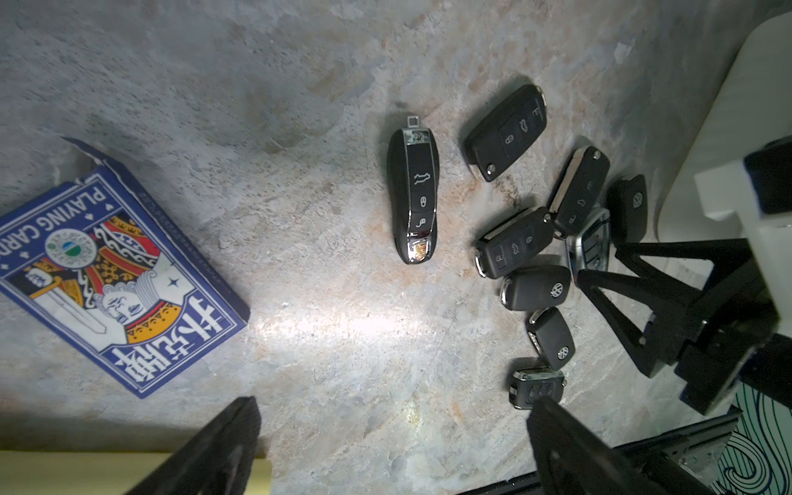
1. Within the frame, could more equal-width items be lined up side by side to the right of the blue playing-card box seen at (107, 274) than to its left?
yes
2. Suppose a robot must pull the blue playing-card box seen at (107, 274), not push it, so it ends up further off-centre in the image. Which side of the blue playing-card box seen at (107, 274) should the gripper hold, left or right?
left
